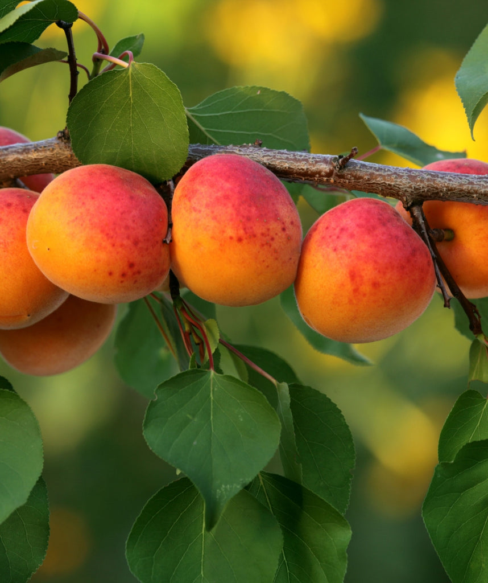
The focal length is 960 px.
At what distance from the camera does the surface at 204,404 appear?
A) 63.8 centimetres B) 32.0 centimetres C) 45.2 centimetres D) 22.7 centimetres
B) 32.0 centimetres
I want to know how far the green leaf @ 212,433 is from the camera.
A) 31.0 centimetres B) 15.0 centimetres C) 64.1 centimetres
A) 31.0 centimetres
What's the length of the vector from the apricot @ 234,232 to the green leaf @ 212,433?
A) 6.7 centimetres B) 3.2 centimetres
A) 6.7 centimetres
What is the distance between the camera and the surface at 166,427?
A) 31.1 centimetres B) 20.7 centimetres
A) 31.1 centimetres
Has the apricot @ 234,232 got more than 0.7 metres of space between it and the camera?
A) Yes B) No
B) No
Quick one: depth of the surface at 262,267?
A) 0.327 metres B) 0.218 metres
A) 0.327 metres
